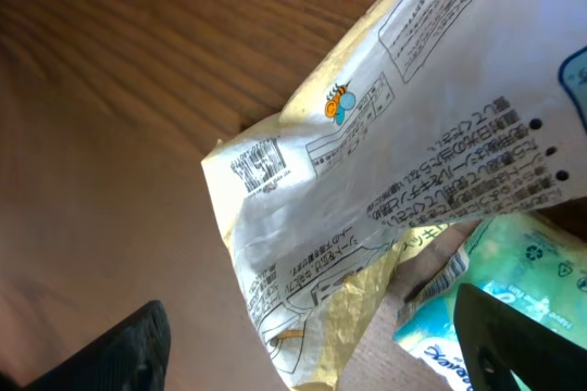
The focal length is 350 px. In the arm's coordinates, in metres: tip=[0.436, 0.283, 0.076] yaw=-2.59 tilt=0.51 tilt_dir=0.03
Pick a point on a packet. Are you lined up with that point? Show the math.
Packet: at (467, 115)
Spot straight below the gripper: (308, 314)
Offset right in the picture ≈ 0.037 m
Offset up in the picture ≈ 0.054 m
Picture right, in the arm's axes = (cos(yaw), sin(yaw)) = (cos(-2.59), sin(-2.59)) = (-0.852, -0.524)
Picture up, in the arm's axes = (-sin(yaw), cos(yaw)) = (0.524, -0.852)
Move = offset right * picture right + offset up * picture up = 0.037 * (-0.852, -0.524) + 0.054 * (0.524, -0.852) = (-0.003, -0.065) m
Goal = tip + move = (0.436, 0.283) + (-0.003, -0.065) = (0.433, 0.218) m
Length of the move = sqrt((-0.003)^2 + (-0.065)^2) = 0.065 m
Lined up (within 0.02 m)? 0.065 >= 0.02, so no
